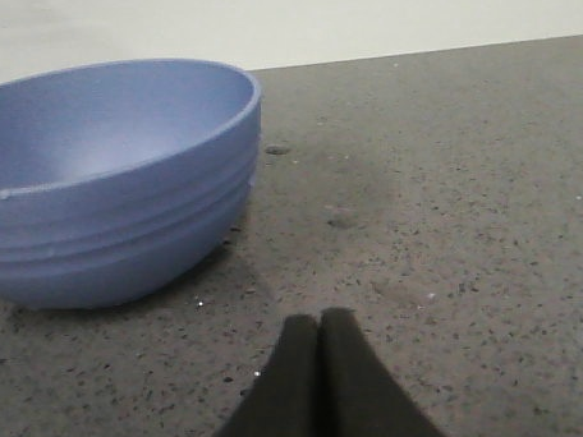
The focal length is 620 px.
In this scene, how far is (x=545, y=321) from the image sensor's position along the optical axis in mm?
222

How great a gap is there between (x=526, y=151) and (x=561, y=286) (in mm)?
131

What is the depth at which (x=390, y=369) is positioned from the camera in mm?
210

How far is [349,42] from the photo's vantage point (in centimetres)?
56.7

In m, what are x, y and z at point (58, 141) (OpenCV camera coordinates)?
(-0.114, -0.038, 0.312)

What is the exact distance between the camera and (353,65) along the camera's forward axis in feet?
1.73

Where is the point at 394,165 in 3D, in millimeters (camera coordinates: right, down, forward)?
(58, -30, 349)

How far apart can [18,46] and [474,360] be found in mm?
496

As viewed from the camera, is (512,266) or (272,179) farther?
(272,179)

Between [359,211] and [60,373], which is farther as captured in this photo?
[359,211]

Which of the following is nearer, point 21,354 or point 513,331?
point 513,331

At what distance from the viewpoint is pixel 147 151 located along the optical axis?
32.7 cm

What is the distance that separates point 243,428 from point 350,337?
29 millimetres

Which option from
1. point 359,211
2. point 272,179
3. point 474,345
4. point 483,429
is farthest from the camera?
point 272,179

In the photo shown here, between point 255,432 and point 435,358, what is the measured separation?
0.482ft

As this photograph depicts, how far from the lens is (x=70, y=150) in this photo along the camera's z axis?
1.036 feet

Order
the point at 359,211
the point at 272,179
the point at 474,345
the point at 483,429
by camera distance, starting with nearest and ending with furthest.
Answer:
the point at 483,429 < the point at 474,345 < the point at 359,211 < the point at 272,179

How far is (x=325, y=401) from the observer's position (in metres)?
0.09

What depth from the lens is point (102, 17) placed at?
546mm

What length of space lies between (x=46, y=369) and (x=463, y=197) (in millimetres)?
200

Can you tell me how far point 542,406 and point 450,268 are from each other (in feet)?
0.25

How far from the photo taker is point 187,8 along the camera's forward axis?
54.6 centimetres

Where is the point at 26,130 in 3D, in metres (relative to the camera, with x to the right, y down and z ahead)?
(-0.126, -0.042, 0.305)
